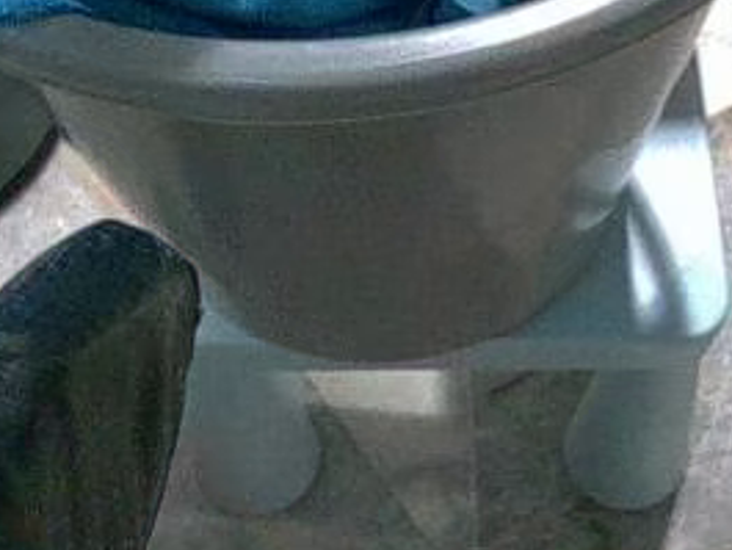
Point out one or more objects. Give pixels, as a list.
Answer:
- grey basin (412, 131)

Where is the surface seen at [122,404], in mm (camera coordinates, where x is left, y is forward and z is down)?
(18, 87, 10)

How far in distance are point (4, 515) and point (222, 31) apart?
227 millimetres

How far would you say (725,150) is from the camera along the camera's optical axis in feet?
2.95

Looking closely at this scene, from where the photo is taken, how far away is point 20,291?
86 mm

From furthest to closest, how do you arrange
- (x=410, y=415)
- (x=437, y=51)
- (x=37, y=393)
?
(x=410, y=415), (x=437, y=51), (x=37, y=393)

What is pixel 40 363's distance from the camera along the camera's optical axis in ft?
0.24

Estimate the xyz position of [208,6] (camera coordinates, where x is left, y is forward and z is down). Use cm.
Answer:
(3.8, 27.5, -6.5)

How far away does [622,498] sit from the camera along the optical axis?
0.78 metres

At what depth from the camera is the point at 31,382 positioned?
7.2 centimetres

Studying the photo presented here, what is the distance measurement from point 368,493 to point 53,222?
0.34m

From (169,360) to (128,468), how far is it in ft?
0.04

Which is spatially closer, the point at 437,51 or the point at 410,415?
the point at 437,51

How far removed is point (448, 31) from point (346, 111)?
3.0 cm

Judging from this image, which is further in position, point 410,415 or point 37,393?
point 410,415

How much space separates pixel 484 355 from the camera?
0.57m

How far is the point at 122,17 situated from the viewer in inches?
10.86

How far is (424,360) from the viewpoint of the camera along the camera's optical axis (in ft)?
1.85
